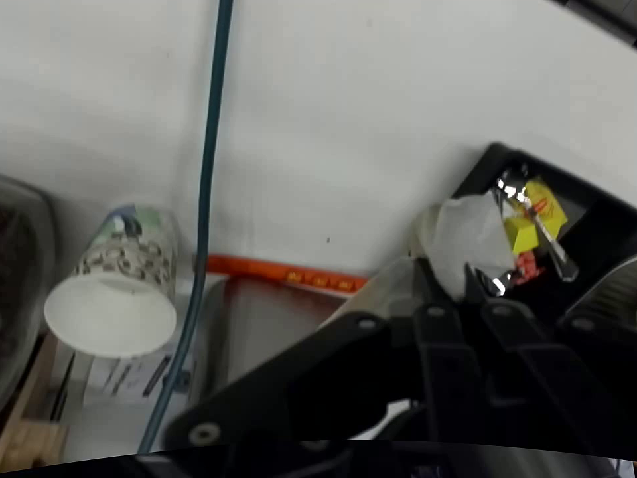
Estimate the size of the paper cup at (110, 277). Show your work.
Real size ≈ 11.4 cm
Edges: (110, 356), (111, 213)
Apparent size = √((111 - 110)² + (356 - 213)²) = 143 px
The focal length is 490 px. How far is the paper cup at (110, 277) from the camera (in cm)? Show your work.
Depth = focal length · real size / apparent size = 490 · 11.4 / 143 = 39.1 cm
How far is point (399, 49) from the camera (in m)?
0.37
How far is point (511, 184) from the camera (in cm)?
44.4
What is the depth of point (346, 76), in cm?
37.6
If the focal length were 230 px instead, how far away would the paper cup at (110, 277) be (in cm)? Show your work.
Depth = focal length · real size / apparent size = 230 · 11.4 / 143 = 18.3 cm
